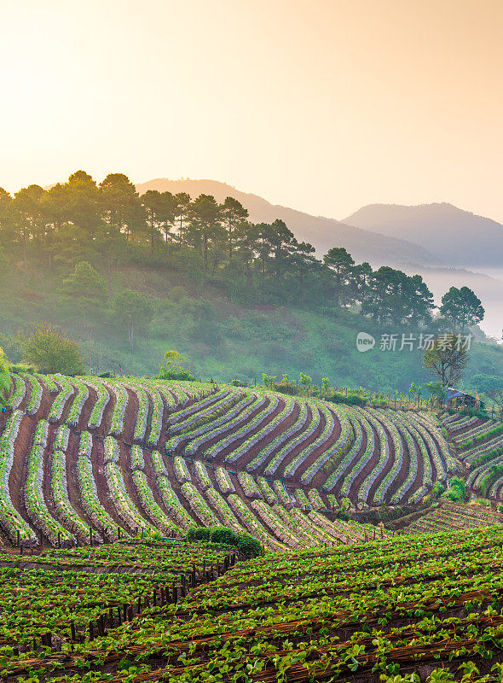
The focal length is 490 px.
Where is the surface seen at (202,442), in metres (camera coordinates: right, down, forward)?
(-4.49, 9.26, 44.47)

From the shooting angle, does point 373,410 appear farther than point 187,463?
Yes

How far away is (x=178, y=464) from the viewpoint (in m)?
39.7

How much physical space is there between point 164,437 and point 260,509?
13614 millimetres

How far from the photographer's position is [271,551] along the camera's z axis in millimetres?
26531

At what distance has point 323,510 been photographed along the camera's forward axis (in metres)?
37.6

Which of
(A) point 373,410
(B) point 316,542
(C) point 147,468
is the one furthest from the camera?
(A) point 373,410

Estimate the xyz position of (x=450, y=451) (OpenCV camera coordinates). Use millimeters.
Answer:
(22663, 12472, 55250)

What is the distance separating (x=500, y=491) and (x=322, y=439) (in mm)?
17498

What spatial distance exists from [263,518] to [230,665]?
2562 cm

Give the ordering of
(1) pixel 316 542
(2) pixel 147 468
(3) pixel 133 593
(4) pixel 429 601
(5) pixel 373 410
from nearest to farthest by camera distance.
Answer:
(4) pixel 429 601 < (3) pixel 133 593 < (1) pixel 316 542 < (2) pixel 147 468 < (5) pixel 373 410

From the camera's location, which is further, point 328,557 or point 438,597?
point 328,557

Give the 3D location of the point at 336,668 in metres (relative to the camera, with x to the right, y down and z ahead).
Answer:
(1.28, 4.95, 7.35)

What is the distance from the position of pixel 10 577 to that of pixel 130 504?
1329 centimetres

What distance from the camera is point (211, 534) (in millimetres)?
25500

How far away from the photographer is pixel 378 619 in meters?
9.40

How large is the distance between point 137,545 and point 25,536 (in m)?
5.59

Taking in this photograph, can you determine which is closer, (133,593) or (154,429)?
(133,593)

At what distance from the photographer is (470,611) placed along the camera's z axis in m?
9.07

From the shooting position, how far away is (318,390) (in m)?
77.8

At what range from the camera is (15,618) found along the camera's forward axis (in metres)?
13.5

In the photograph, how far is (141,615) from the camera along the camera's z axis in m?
13.8

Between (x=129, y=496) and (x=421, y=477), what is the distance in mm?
28499
